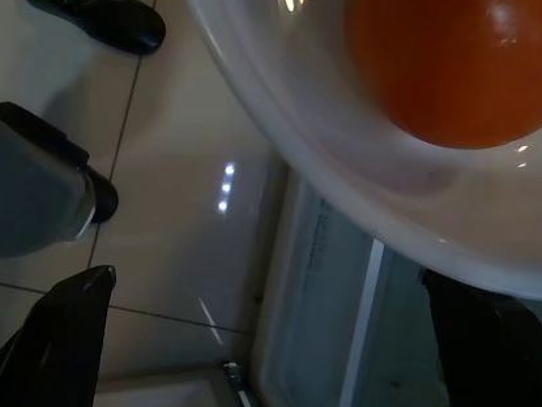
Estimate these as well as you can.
Does the surface at 491,309 appear deeper in the image than the surface at 519,208? (yes/no) Answer: No
Of the surface at 510,183 and the surface at 452,55, which is a longer way from the camera? Answer: The surface at 510,183
Say how far the surface at 519,208 is from the surface at 491,309. [meters] Answer: About 0.048 meters
